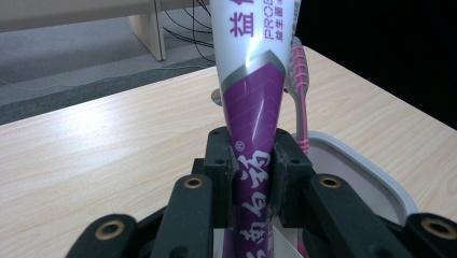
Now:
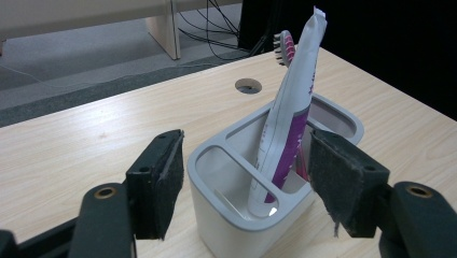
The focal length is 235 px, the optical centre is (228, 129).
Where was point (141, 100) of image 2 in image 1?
[91, 116]
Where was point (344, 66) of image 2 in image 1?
[341, 72]
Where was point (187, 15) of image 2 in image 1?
[173, 14]
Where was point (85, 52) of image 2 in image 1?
[63, 52]
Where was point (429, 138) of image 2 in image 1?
[447, 163]
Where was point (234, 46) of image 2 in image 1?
hidden
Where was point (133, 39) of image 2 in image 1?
[115, 39]
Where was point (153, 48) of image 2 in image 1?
[137, 49]
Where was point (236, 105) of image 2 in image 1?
[211, 123]
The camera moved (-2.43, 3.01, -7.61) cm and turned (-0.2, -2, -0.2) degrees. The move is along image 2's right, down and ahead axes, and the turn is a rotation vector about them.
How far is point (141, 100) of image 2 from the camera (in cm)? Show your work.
In image 1: (91, 116)
Lens distortion: small
Without the rotation = (91, 116) rotated by (0.2, 2, 0.2) degrees = (102, 115)
Shift in x = 102 - 141 = -39 px
Pixels from centre = 102 - 228 = -126 px
Depth = (focal length * move right - pixels from centre * move ahead) / shift = (235 * (-2.43) - (-126) * (-7.61)) / (-39) = (-571.05 - 958.86) / (-39) = -1529.91 / (-39) = 39.2 cm
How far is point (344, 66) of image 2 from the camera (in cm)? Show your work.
In image 1: (341, 72)
Lens distortion: small
Without the rotation = (341, 72) rotated by (0.2, 2, 0.2) degrees = (352, 71)
Shift in x = 352 - 344 = 8 px, too small to triangulate
Depth ~ 50.5 cm
